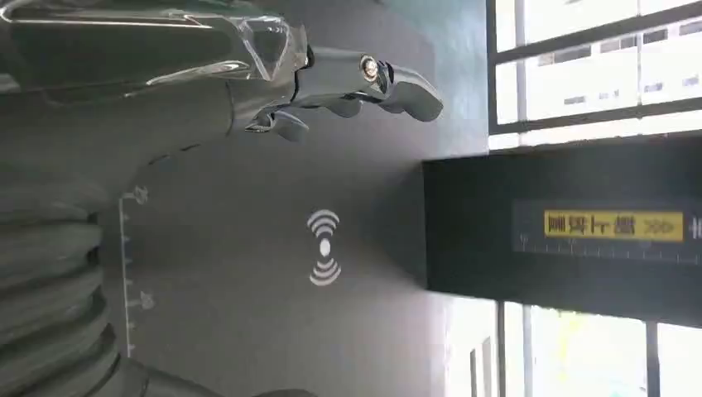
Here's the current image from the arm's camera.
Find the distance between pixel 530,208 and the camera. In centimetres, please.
Around 33.3 centimetres.
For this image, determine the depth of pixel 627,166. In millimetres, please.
Around 283 millimetres.
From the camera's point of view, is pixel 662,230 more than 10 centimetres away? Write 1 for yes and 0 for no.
1
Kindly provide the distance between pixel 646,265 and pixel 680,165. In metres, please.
Around 0.081 metres.
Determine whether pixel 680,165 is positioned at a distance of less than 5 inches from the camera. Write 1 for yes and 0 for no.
0
